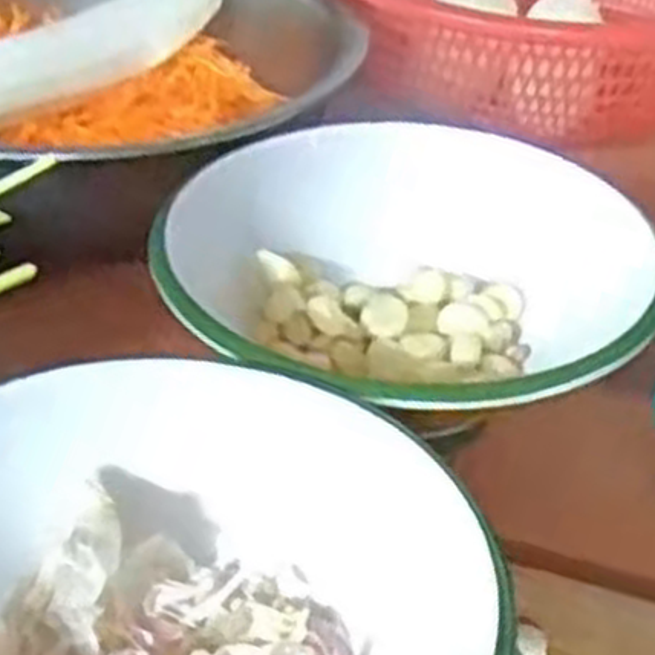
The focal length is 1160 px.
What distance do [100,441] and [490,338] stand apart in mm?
213

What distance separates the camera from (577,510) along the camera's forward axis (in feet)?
2.118

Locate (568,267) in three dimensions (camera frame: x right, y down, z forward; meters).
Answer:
(0.130, -0.031, 0.633)

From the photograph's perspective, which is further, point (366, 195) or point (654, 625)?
point (366, 195)

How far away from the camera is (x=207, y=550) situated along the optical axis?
1.512 ft

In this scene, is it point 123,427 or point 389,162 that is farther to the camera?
point 389,162

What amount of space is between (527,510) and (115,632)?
28.5cm

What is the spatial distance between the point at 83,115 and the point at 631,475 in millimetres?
406

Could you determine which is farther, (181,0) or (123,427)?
(181,0)

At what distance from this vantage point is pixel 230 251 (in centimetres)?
59.5

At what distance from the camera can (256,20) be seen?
81.8 centimetres

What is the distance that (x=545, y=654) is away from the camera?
0.443 m

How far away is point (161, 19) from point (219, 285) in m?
0.277

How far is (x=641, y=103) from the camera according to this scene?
0.826 m

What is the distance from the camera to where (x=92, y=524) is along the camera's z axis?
41.7cm

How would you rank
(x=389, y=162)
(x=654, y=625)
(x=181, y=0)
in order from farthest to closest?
(x=181, y=0), (x=389, y=162), (x=654, y=625)

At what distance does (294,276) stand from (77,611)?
231 mm

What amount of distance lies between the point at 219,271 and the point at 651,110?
0.385 metres

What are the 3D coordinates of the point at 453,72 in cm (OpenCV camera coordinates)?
(8.7, -17.4, 82.7)

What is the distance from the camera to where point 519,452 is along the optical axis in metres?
0.639

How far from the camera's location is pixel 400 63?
32.33 inches

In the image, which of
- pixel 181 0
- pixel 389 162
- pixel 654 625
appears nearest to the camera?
pixel 654 625

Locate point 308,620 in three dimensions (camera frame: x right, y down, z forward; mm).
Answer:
(-7, 109, 419)
